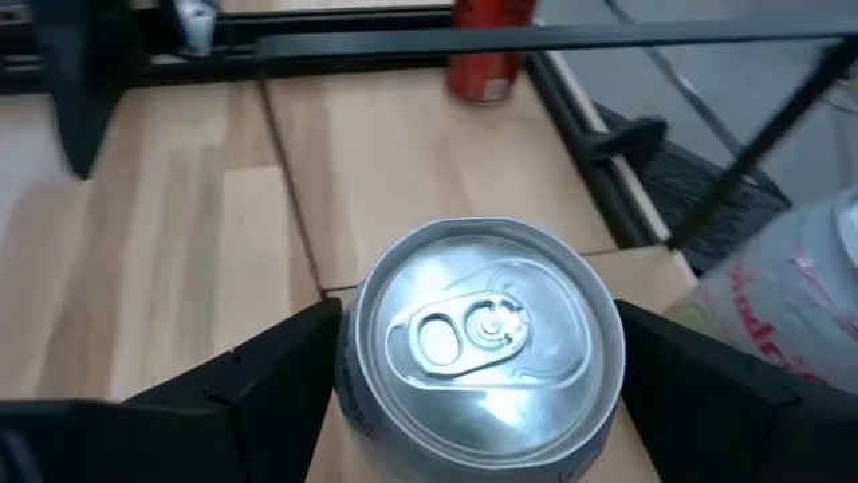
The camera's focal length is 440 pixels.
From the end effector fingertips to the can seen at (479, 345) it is two centimetres.
